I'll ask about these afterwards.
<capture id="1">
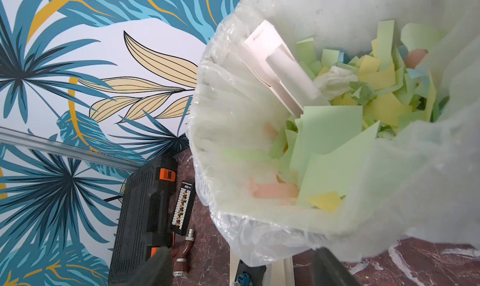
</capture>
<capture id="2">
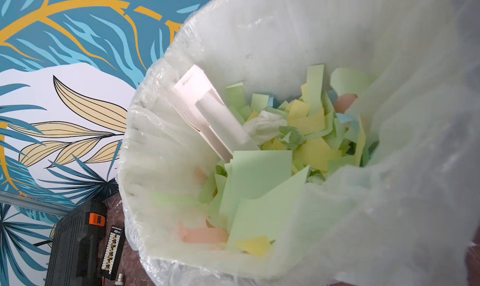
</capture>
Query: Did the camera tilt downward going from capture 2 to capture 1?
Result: yes
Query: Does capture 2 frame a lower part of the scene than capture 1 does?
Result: no
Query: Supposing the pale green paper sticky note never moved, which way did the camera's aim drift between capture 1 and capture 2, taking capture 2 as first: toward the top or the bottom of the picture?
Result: the bottom
